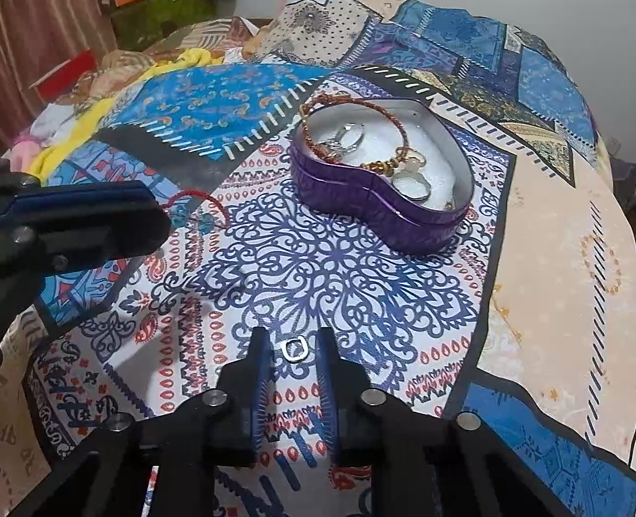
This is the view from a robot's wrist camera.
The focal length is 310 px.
**what is distance of the surface at (x=315, y=328) to the camera**
I'd say 12.9 centimeters.

**what depth is the surface at (x=104, y=29) at**
Close to 109.3 centimeters.

**How far is the surface at (x=46, y=433) from me, looking through this camera?**
7.8 centimeters from the camera.

**Measure the straight-line distance from the surface at (x=414, y=428) to the surface at (x=347, y=434).**
My estimate is 1.7 centimeters.

**I want to know how far the surface at (x=104, y=29) is from the surface at (x=254, y=342).**
Approximately 201.8 centimeters.

**Figure out whether the surface at (x=414, y=428) or the surface at (x=254, y=342) is nearer the camera.**
the surface at (x=414, y=428)

**what depth is the surface at (x=347, y=434) at**
Depth: 6.9 centimeters.

**In three-dimensional space, how far apart are the surface at (x=315, y=328) and the surface at (x=350, y=252)?**
Somewhere around 4.4 centimeters.

